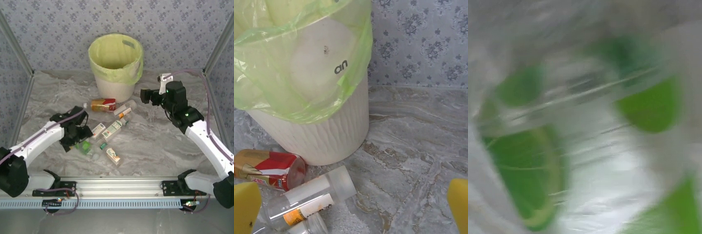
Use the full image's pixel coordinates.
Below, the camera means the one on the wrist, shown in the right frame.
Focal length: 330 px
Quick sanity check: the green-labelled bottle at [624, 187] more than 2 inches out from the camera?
yep
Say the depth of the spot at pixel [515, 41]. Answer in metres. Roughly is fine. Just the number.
0.13
